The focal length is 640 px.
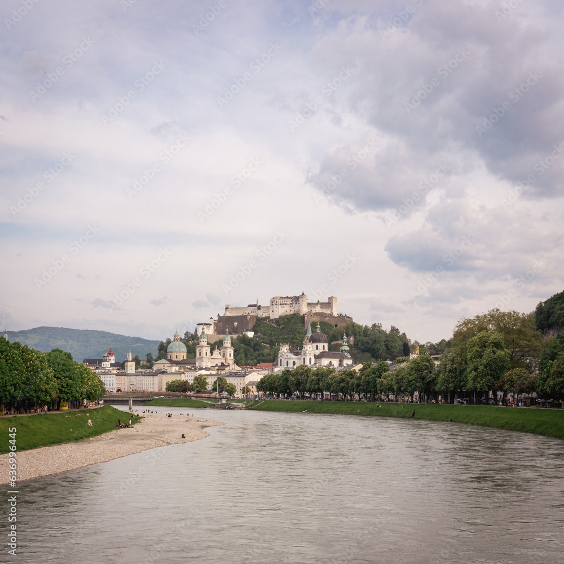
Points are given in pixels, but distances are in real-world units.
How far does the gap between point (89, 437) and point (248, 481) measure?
29557 mm

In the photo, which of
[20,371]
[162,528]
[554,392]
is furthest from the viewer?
[554,392]

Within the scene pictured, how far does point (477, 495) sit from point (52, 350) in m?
59.2

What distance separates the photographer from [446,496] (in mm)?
31344

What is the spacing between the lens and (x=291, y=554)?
71.7 feet

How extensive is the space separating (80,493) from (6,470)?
7310 millimetres

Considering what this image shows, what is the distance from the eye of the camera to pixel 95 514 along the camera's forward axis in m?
27.5

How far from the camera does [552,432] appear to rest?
186 feet

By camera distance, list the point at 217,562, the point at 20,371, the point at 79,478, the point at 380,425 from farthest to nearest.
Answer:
1. the point at 380,425
2. the point at 20,371
3. the point at 79,478
4. the point at 217,562

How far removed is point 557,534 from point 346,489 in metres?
11.8

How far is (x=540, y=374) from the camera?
6762 centimetres

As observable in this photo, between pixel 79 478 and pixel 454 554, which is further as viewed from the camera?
pixel 79 478

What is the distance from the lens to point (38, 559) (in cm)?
2109

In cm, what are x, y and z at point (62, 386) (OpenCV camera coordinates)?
(-2409, 1150, 7062)

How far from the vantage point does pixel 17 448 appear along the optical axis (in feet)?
151

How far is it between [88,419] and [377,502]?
47.0m

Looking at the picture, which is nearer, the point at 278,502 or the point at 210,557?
the point at 210,557

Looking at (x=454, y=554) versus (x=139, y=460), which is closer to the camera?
(x=454, y=554)

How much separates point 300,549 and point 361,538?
2.70 meters

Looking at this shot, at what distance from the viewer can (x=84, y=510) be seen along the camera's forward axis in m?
28.2

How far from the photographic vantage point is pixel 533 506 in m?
28.8

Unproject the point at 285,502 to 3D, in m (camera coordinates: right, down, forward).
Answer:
(0.15, 10.36, 30.20)

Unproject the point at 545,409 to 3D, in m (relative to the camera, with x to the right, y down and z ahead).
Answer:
(25.89, 12.57, 63.22)
